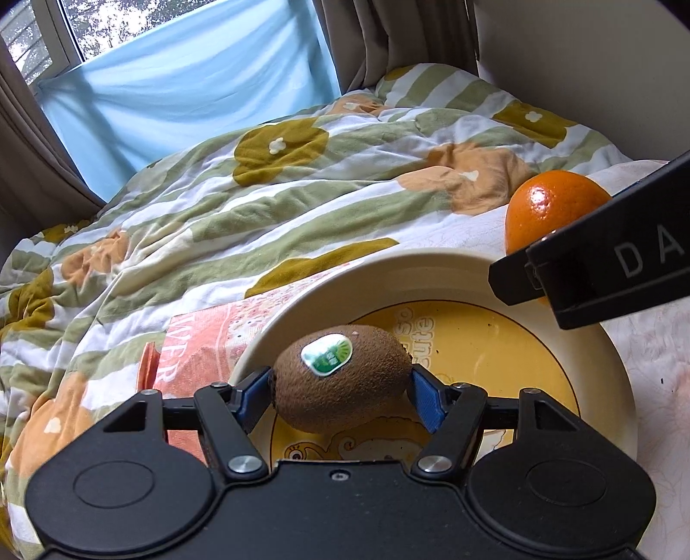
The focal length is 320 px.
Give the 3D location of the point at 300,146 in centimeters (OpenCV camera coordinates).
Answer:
(-9.4, -36.9, 71.1)

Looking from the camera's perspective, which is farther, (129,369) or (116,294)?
(116,294)

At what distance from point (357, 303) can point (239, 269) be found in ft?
1.418

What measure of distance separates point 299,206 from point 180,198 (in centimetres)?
37.2

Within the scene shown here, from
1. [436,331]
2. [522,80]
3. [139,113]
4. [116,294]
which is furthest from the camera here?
[139,113]

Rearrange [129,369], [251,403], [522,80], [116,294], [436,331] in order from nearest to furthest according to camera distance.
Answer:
1. [251,403]
2. [436,331]
3. [129,369]
4. [116,294]
5. [522,80]

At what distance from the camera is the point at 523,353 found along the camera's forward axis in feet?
0.501

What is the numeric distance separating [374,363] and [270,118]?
1337mm

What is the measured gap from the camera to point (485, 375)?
15.4 centimetres

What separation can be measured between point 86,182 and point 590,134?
5.930ft

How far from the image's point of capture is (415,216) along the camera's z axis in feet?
1.701

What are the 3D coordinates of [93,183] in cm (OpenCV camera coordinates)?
(-109.5, -51.6, 105.1)

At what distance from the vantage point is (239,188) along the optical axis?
2.340 ft

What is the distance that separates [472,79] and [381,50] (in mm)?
321

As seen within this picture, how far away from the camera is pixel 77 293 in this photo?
620 millimetres

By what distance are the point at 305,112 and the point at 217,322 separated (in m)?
1.025

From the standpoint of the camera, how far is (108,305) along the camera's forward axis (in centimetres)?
58.5

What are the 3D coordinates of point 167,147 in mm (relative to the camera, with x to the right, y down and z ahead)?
(-718, -633, 1093)

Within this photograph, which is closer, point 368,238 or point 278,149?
point 368,238

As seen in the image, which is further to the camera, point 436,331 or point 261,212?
point 261,212

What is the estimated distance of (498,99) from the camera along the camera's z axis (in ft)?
2.410

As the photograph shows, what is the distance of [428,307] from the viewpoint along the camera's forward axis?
185 mm

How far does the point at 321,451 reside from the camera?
5.90 inches
